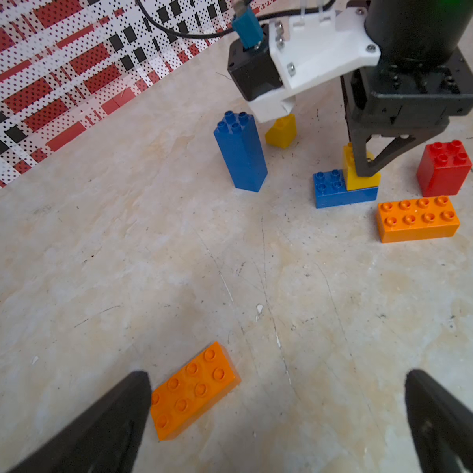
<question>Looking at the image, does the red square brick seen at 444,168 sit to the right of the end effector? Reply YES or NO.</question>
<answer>YES</answer>
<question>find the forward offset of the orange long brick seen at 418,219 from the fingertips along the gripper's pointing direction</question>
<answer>Still 6.1 in.</answer>
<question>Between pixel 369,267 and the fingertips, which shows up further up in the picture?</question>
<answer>Pixel 369,267 is further up in the picture.</answer>
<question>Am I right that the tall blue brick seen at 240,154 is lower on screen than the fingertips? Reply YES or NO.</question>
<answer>NO.</answer>
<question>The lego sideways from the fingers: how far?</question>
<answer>That's 2.2 in to the right.</answer>
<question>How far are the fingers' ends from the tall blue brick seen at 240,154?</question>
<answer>Around 8.9 in to the tall blue brick seen at 240,154.</answer>
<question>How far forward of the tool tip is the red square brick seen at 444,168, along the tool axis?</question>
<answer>Approximately 7.1 in.</answer>
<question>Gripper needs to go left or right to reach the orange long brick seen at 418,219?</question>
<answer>right</answer>
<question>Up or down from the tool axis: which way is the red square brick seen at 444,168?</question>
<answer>In gripper coordinates, the vertical direction toward the red square brick seen at 444,168 is up.</answer>
